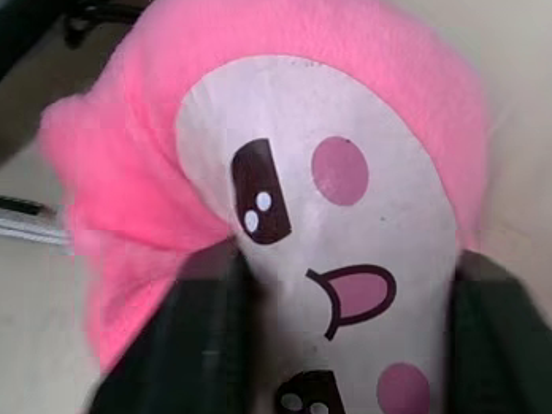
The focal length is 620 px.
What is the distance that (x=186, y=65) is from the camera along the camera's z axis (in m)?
0.088

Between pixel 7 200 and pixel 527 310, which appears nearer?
pixel 527 310

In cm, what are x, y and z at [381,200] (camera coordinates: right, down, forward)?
(1.3, -0.1, 7.9)

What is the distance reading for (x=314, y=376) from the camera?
0.081 meters

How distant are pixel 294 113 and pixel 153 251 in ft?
0.120

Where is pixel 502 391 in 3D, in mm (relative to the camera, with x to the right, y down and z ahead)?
(24, 20, 66)

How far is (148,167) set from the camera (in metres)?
0.097

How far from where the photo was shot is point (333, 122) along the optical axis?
8.1cm

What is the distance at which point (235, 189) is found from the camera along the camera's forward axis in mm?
86

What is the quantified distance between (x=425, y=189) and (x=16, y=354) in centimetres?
9.6

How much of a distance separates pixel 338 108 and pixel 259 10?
1.8cm

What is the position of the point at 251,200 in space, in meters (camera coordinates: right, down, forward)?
(-0.003, -0.001, 0.084)

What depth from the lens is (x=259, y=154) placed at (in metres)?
0.083

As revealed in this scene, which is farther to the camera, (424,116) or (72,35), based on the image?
(72,35)

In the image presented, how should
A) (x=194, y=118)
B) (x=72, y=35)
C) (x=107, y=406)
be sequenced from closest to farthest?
(x=107, y=406) < (x=194, y=118) < (x=72, y=35)

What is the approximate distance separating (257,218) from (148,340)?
2.3 centimetres

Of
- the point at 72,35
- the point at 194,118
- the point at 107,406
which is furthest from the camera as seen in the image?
the point at 72,35

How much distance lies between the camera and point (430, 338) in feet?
0.259

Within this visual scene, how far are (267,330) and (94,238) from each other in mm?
38

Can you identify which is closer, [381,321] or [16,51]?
[381,321]

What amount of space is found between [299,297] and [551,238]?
1.80 inches

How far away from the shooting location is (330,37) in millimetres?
83

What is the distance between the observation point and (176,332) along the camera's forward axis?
0.068 metres
